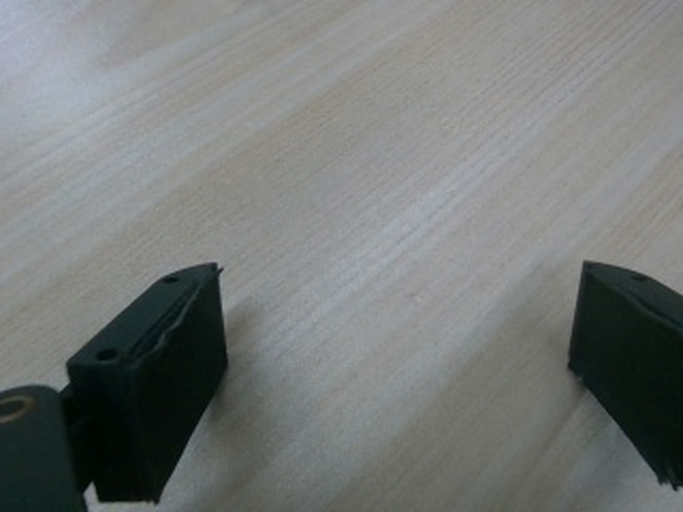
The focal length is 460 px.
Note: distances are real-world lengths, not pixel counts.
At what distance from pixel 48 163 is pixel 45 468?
0.11 meters

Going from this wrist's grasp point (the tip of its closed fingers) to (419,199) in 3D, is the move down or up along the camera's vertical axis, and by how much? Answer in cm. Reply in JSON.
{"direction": "up", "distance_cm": 2.3}

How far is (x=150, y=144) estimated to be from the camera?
13.3cm

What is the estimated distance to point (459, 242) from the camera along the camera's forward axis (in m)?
0.12

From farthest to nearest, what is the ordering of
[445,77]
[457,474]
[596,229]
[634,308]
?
[445,77] > [596,229] > [457,474] > [634,308]

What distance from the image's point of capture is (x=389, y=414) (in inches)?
3.96

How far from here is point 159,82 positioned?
0.14 meters

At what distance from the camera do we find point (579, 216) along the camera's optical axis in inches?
4.66

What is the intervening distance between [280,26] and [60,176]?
0.08 meters

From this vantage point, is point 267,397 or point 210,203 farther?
point 210,203

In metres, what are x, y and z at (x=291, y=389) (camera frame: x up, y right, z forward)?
(-0.030, -0.011, 0.104)

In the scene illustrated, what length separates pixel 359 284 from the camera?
113mm

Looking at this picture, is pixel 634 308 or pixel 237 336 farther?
pixel 237 336

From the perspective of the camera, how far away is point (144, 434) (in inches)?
2.49

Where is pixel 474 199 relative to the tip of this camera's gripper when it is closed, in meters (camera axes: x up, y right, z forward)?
(0.023, 0.021, 0.009)

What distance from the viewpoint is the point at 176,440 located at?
0.235 ft

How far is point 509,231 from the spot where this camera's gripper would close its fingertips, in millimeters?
32

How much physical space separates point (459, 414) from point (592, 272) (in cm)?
4.1

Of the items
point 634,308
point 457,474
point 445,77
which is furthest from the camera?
point 445,77

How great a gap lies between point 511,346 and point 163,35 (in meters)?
0.14

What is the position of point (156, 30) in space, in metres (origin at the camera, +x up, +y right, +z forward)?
(0.073, -0.059, 0.152)

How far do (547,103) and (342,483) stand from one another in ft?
0.38

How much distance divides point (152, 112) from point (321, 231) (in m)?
0.06

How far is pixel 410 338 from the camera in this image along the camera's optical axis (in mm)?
107

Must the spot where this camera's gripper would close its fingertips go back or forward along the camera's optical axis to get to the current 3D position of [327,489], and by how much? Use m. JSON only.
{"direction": "back", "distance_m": 0.018}

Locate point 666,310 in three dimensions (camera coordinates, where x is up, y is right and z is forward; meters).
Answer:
(-0.008, 0.050, 0.069)

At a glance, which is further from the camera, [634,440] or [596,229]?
[596,229]
